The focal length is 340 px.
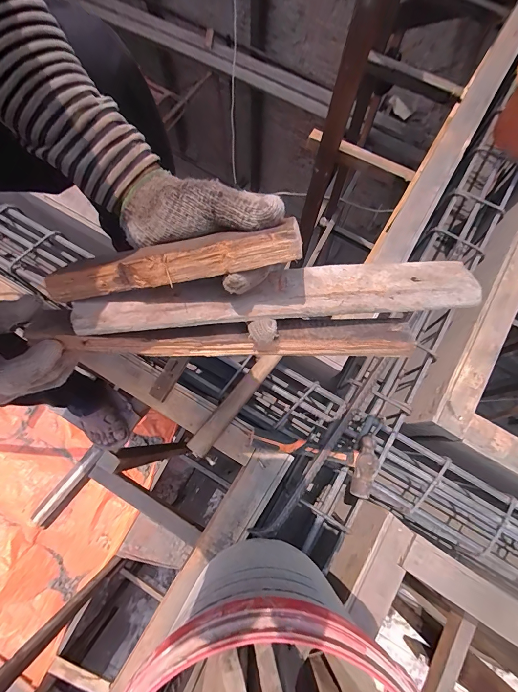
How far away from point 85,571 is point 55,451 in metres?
0.68

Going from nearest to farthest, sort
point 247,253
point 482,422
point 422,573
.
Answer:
1. point 247,253
2. point 422,573
3. point 482,422

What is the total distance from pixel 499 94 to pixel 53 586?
9.409 feet

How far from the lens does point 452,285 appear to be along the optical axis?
30.1cm

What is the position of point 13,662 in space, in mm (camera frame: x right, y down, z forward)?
(-770, 993, 1062)

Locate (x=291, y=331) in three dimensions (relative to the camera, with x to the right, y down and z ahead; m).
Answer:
(0.029, -0.013, 0.302)

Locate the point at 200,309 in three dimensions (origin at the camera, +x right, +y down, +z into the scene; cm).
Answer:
(-4.8, -3.0, 27.5)

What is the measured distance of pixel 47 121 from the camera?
0.26 meters

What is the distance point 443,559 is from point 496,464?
0.22 m

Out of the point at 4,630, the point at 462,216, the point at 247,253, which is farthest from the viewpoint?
the point at 4,630

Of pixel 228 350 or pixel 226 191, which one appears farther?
pixel 228 350

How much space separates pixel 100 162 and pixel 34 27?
101mm

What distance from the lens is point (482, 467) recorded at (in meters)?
0.72

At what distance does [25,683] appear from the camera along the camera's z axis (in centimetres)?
165.3

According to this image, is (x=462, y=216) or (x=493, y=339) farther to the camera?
(x=462, y=216)

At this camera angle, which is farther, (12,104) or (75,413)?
(75,413)

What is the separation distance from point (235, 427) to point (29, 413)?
190.1 centimetres

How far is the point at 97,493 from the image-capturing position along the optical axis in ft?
6.44

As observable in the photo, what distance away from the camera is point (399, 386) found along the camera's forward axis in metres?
0.95

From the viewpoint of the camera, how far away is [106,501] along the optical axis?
6.385ft

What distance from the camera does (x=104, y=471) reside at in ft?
3.32

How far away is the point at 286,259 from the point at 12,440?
7.807 feet

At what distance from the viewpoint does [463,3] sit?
169.0cm
